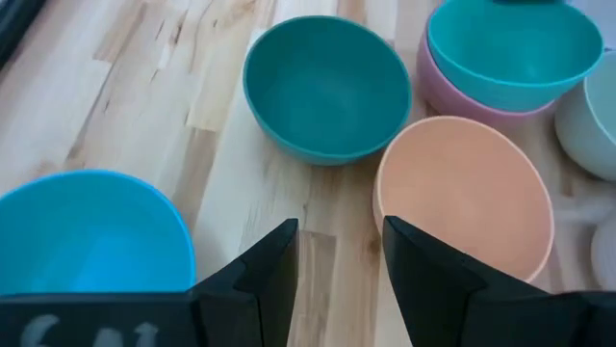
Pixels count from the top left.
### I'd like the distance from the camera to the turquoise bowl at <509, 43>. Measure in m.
0.338

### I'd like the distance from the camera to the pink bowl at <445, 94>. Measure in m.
0.305

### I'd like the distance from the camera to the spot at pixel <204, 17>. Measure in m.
0.368

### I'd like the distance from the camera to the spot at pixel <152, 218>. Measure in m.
0.234

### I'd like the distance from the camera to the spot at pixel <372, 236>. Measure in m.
0.302

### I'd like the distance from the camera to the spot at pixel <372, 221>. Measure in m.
0.307

